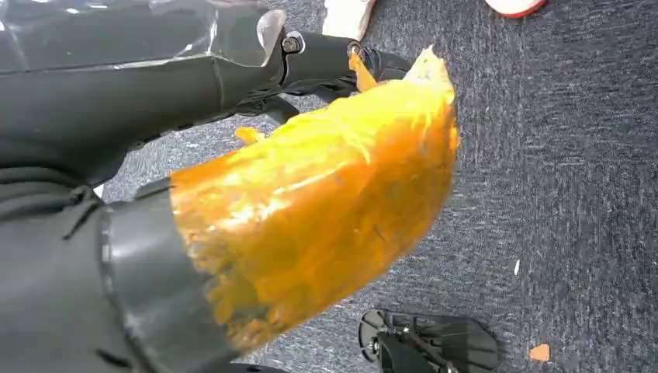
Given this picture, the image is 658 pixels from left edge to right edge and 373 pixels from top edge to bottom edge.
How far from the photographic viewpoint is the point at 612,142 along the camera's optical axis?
0.446 meters

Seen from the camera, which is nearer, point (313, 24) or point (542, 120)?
point (542, 120)

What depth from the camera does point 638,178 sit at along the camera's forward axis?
428mm

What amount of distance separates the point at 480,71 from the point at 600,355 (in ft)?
1.434

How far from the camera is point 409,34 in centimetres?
62.2

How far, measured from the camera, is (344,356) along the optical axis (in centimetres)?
60.2

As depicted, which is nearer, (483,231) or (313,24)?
(483,231)

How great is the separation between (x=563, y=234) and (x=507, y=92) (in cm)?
22.9

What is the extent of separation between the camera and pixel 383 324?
1.872ft

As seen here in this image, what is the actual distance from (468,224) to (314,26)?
540mm

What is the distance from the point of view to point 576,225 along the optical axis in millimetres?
452

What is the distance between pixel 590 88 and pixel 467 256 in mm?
296

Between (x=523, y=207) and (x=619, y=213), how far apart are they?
111 mm

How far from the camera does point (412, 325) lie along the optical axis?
1.779ft

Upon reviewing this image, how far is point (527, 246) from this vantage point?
47.7cm

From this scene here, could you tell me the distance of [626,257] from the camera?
42.1 centimetres

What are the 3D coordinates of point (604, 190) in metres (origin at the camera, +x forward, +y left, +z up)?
(0.442, -0.364, -0.003)

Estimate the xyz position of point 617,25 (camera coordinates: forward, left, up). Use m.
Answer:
(0.464, -0.398, 0.230)

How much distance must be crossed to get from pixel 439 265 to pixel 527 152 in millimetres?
218

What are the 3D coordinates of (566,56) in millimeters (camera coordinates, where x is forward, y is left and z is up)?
(488, -345, 196)
